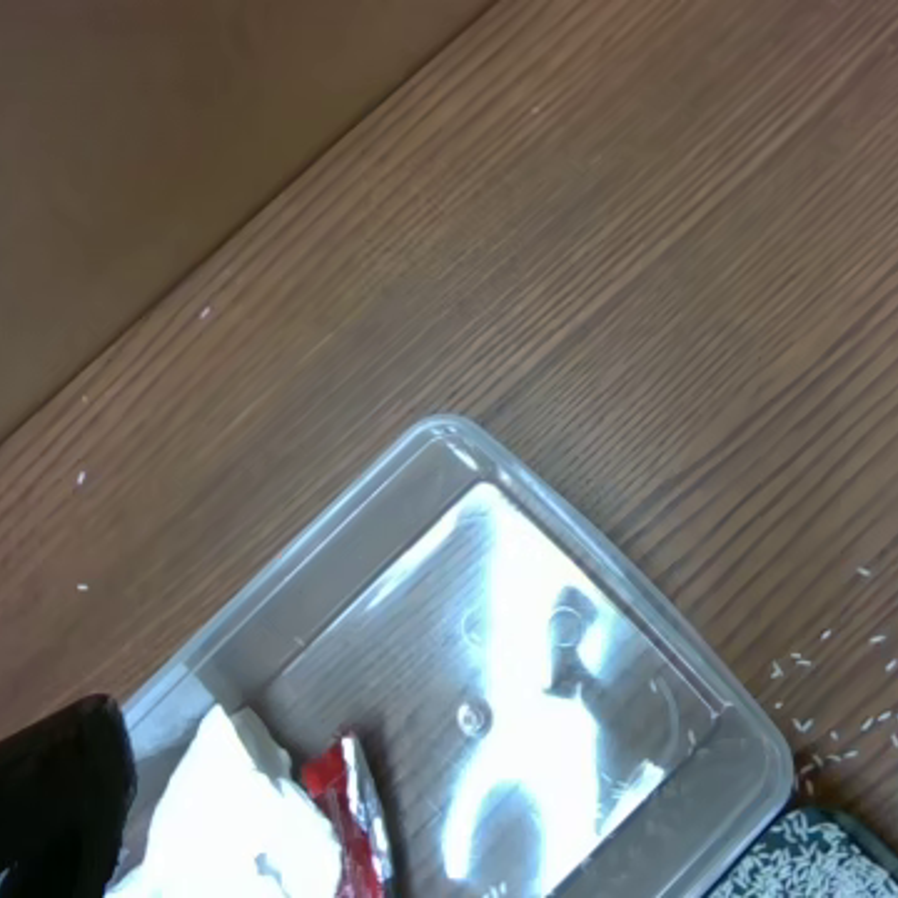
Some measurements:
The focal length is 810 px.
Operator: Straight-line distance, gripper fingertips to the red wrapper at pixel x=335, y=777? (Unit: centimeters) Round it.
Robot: About 28 cm straight-line.
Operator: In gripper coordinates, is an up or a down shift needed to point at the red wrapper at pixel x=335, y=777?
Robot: It's down in the gripper's frame.
